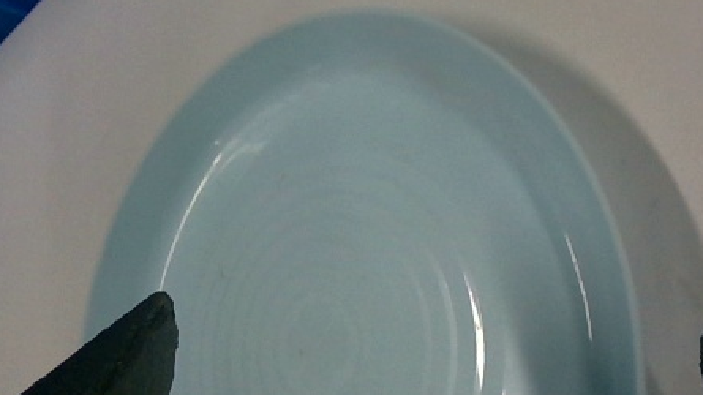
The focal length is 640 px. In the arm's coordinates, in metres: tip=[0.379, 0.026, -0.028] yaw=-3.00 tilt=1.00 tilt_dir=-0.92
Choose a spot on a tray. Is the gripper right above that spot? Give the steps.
Tray: pixel (353, 285)
Spot straight below the gripper: (563, 332)
Gap right in the picture ≈ -0.061 m
Gap up in the picture ≈ 0.014 m
Picture right, in the arm's axes = (cos(yaw), sin(yaw)) = (cos(-3.00), sin(-3.00)) = (-0.990, -0.141)
Picture up, in the arm's axes = (-sin(yaw), cos(yaw)) = (0.141, -0.990)
Move = gap right · picture right + gap up · picture up = -0.061 · (-0.990, -0.141) + 0.014 · (0.141, -0.990) = (0.062, -0.005) m
Target = tip + move = (0.379, 0.026) + (0.062, -0.005) = (0.441, 0.021) m
Length of the move = √(0.062² + (-0.005)²) = 0.062 m
Lined up (within 0.02 m)? 0.062 ≥ 0.02, so no
